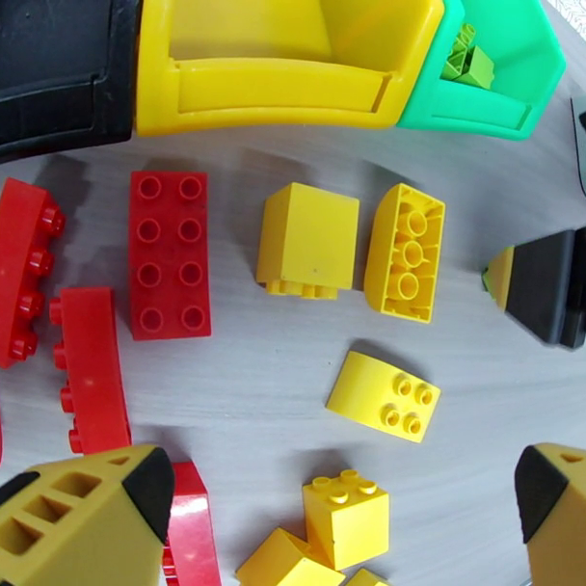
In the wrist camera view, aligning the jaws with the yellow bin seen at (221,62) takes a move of 42 millimetres to the left and 98 millimetres up.
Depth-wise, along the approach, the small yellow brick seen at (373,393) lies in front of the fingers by 86 millimetres.
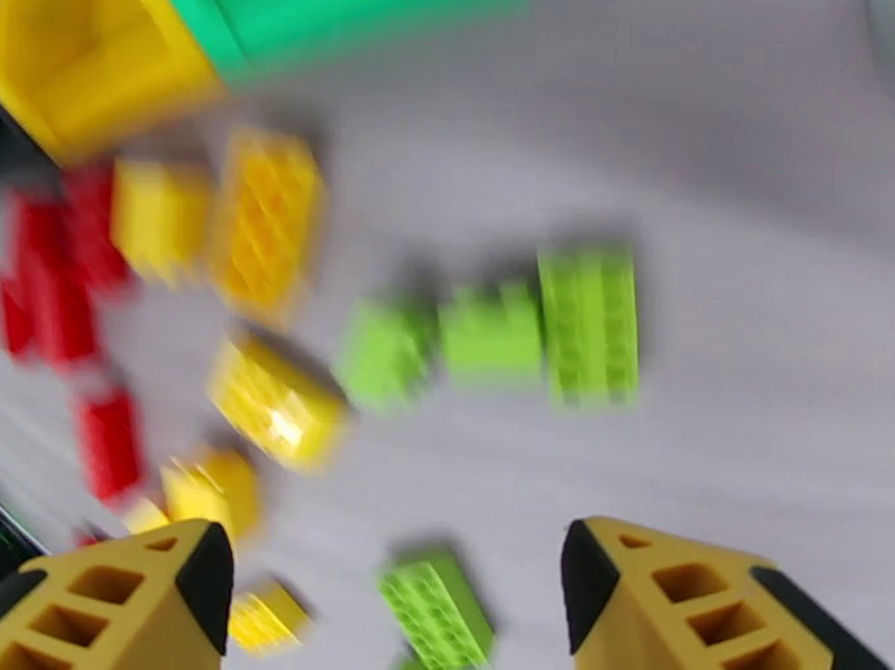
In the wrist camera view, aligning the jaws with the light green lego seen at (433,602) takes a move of 9 millimetres to the right and 130 millimetres down.
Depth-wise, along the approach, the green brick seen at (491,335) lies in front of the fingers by 85 millimetres.
